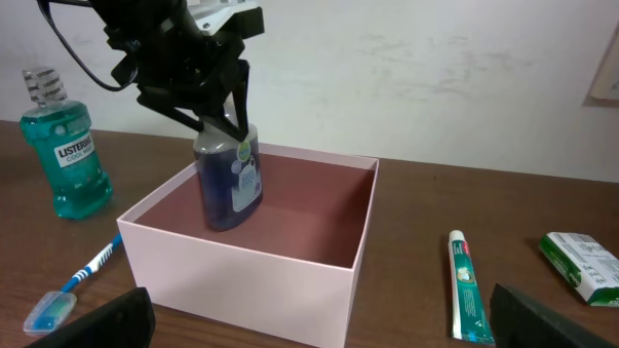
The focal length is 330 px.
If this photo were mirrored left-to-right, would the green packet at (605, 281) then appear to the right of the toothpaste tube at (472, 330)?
no

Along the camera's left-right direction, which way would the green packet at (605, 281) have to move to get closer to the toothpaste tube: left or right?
left

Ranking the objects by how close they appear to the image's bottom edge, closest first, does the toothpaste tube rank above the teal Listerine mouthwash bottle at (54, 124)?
yes

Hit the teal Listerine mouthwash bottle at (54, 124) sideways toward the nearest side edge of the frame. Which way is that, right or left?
left

